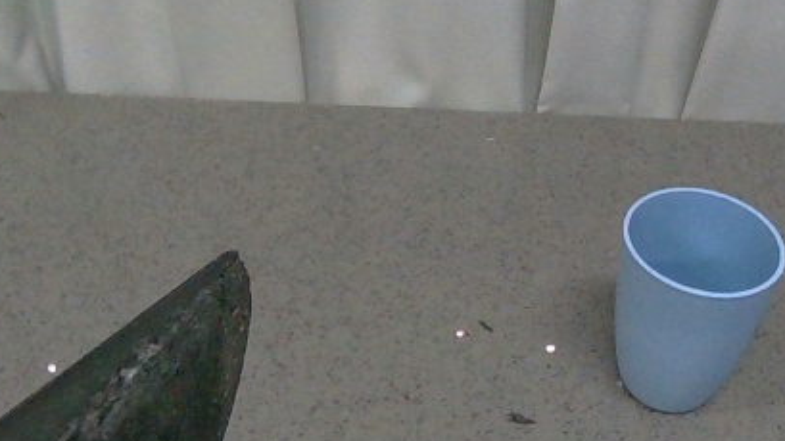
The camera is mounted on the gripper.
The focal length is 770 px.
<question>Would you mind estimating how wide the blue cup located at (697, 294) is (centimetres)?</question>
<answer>Around 7.0 centimetres, I'd say.</answer>
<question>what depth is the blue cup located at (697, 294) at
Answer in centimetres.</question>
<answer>About 33.7 centimetres from the camera.</answer>
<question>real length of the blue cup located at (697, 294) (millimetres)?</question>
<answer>It's 116 millimetres long.</answer>
